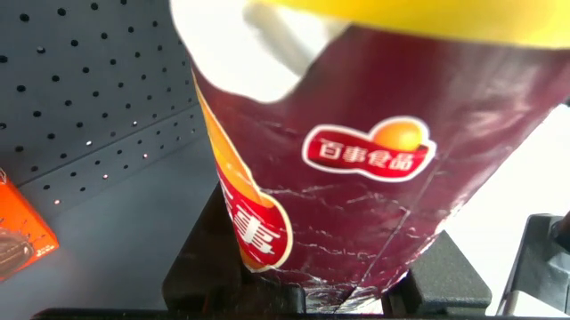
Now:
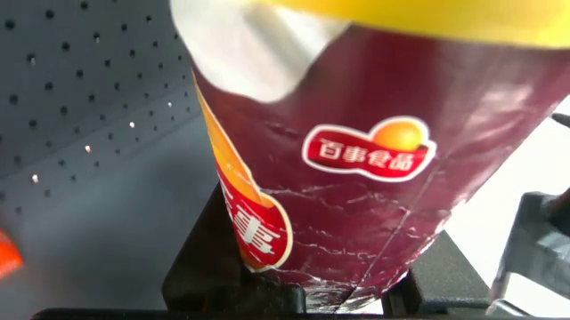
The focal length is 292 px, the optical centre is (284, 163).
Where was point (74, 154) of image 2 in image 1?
[85, 167]
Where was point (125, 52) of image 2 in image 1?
[136, 76]
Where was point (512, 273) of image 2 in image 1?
[520, 292]
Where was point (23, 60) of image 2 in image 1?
[48, 80]
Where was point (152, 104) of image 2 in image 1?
[160, 124]
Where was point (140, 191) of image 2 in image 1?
[144, 203]
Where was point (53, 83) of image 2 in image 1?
[71, 99]
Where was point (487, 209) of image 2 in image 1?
[490, 228]
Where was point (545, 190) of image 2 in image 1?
[552, 212]
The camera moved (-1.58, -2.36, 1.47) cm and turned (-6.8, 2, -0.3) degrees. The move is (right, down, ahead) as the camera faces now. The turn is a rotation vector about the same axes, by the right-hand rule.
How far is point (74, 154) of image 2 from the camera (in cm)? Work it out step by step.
In image 1: (85, 167)
Lens distortion: small
Without the rotation = (85, 167) rotated by (6.8, -2, 0.3) degrees = (69, 131)
Disparity in y = 131 - 154 = -23 px
Pixels from centre = 131 - 163 = -32 px
Depth = (focal length * move down - pixels from centre * move ahead) / disparity = (292 * (-2.36) - (-32) * 1.47) / (-23) = (-689.12 - (-47.04)) / (-23) = -642.08 / (-23) = 27.9 cm
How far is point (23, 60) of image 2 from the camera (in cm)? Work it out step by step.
In image 1: (48, 80)
Lens distortion: small
Without the rotation = (48, 80) rotated by (6.8, -2, 0.3) degrees = (20, 36)
Disparity in y = 36 - 60 = -24 px
Pixels from centre = 36 - 163 = -127 px
Depth = (focal length * move down - pixels from centre * move ahead) / disparity = (292 * (-2.36) - (-127) * 1.47) / (-24) = (-689.12 - (-186.69)) / (-24) = -502.43 / (-24) = 20.9 cm
